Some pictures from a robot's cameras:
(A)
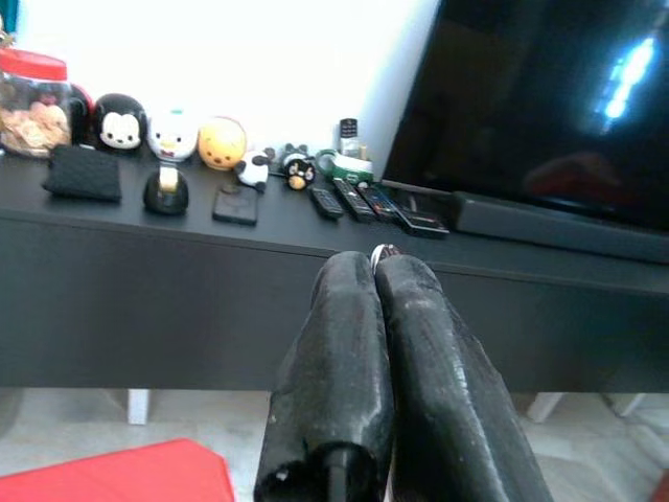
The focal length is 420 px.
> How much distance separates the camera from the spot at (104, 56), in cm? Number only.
83.7
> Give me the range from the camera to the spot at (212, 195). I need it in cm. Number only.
76.6
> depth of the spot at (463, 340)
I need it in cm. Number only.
6.2
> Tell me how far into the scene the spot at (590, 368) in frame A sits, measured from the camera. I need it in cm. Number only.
100.0
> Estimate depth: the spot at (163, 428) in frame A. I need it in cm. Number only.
95.5
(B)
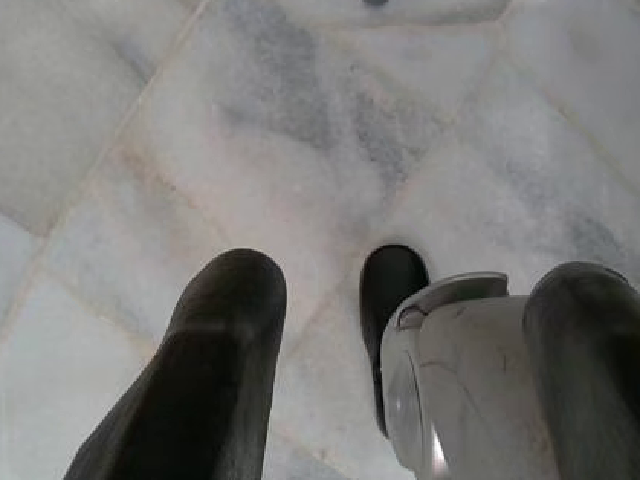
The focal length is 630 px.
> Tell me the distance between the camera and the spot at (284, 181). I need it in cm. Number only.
62.6
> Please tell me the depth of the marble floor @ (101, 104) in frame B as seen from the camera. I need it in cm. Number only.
64.5
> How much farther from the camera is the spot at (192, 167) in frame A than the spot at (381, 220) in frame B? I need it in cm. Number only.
24.2
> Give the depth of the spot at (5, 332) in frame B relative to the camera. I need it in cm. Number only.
65.7
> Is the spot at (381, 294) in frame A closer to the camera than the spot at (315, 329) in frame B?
yep
